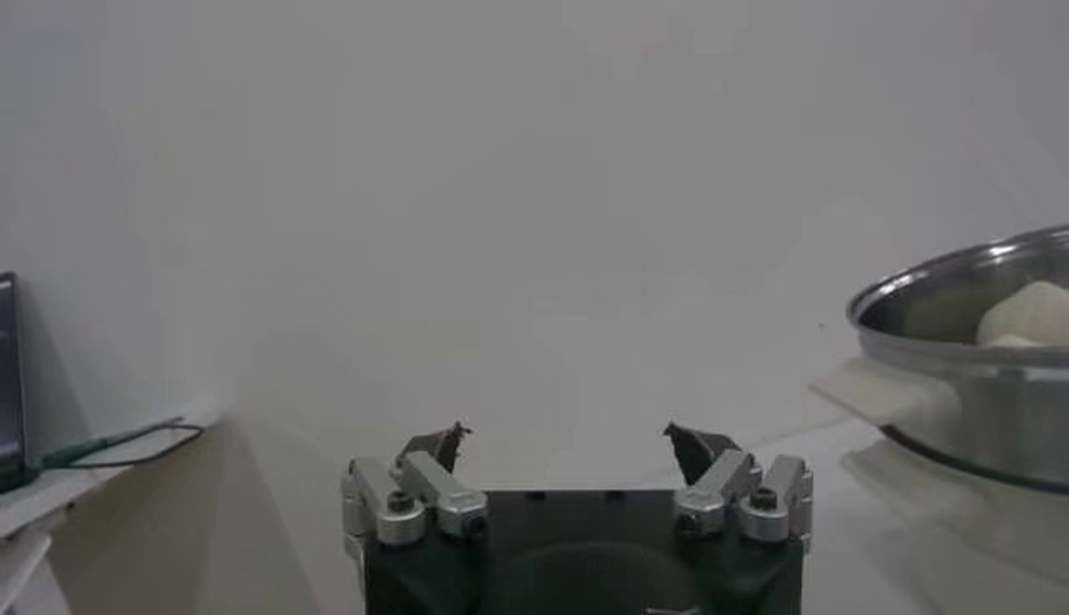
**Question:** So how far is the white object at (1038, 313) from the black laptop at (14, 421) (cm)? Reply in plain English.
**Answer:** Between the white object at (1038, 313) and the black laptop at (14, 421), the distance is 99 centimetres.

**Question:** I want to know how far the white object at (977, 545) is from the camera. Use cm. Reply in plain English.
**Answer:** Judging by eye, the white object at (977, 545) is 31 centimetres from the camera.

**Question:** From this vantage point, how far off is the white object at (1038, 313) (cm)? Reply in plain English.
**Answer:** The distance from the camera to the white object at (1038, 313) is 38 centimetres.

